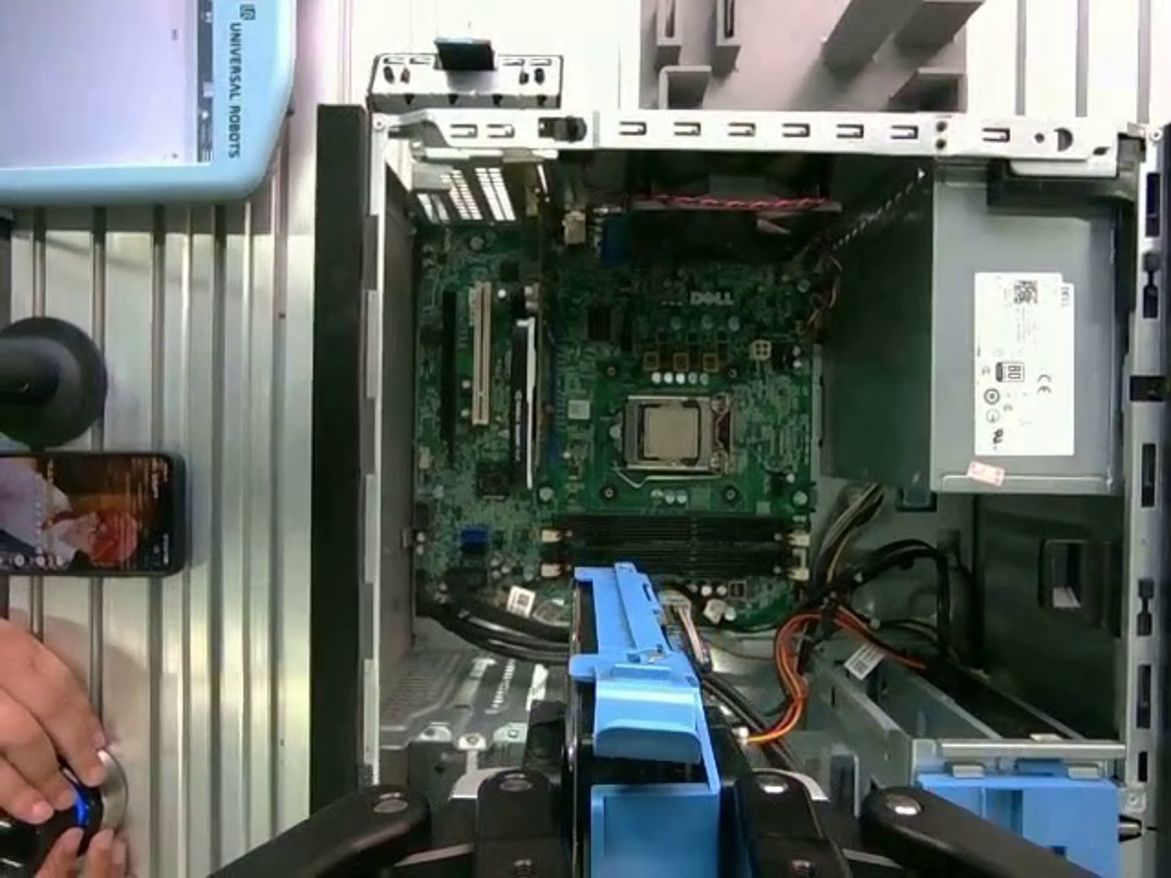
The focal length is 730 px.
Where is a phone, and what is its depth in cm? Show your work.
Location: (83, 513)
Endpoints: (94, 452), (94, 575)
Span in pixels = 575 - 452 = 123 px
Actual span ≈ 7.8 cm
Distance from the camera = focal length × actual span / span in pixels = 730 × 7.8 / 123 = 46.3 cm
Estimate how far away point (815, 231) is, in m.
0.35
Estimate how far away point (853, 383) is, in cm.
40.2
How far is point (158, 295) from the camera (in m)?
0.47
